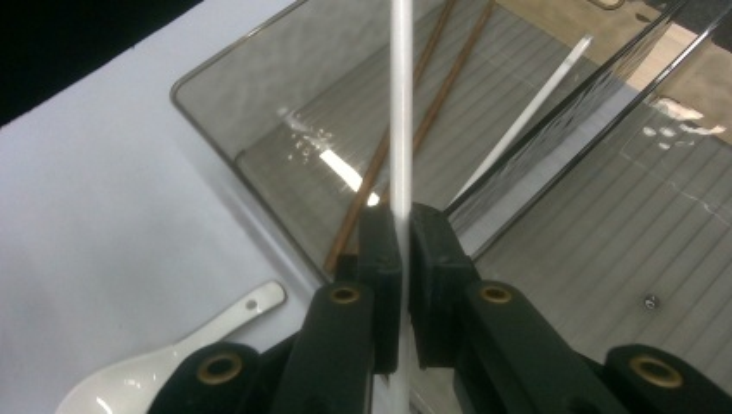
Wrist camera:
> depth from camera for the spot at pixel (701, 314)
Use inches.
7.9 inches.
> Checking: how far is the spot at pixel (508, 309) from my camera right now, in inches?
2.6 inches.
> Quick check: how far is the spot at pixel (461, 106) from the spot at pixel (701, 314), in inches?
7.2 inches.
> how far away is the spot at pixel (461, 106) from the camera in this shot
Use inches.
10.5 inches.
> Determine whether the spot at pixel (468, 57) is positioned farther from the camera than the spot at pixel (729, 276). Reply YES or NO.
YES.
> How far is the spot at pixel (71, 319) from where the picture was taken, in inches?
9.3 inches.
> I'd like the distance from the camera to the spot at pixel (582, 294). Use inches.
8.3 inches.
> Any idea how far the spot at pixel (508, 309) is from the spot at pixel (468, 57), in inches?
10.3 inches.
